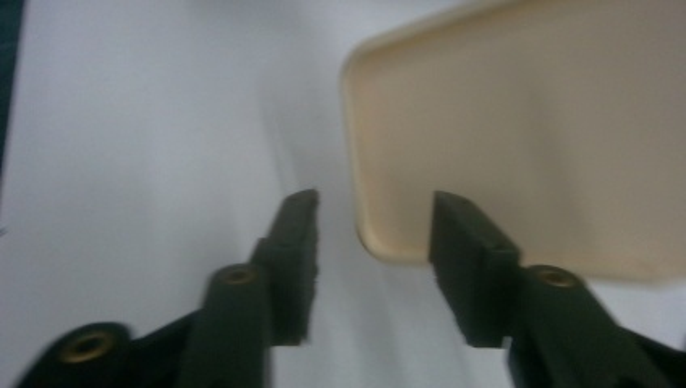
Depth to point [112, 26], please. Answer in millimeters. No need to be exact. Answer: 194 mm
How far away does point [326, 107] sit from the point where this was shot, in millimeters? No need to be exact. Answer: 210 mm
Length of the straight line joining point [136, 291] and point [326, 107], in millimeters? No need to be exact. Answer: 136 mm
